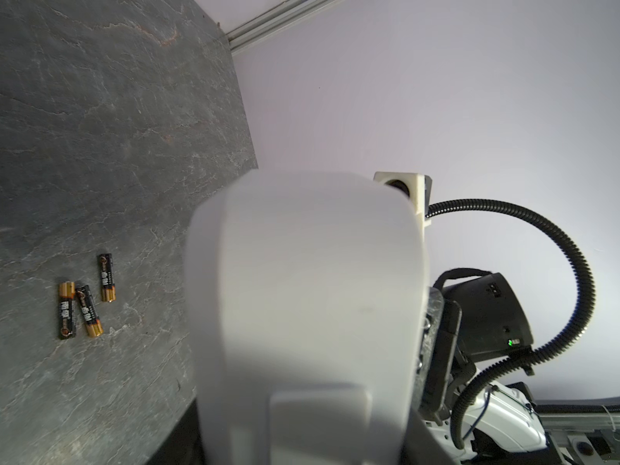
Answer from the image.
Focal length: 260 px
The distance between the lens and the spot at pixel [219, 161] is 48 centimetres.
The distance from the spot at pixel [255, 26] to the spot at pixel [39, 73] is 57 centimetres.
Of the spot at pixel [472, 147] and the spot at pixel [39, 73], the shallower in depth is the spot at pixel [39, 73].
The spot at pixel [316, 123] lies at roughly 67 centimetres from the camera.
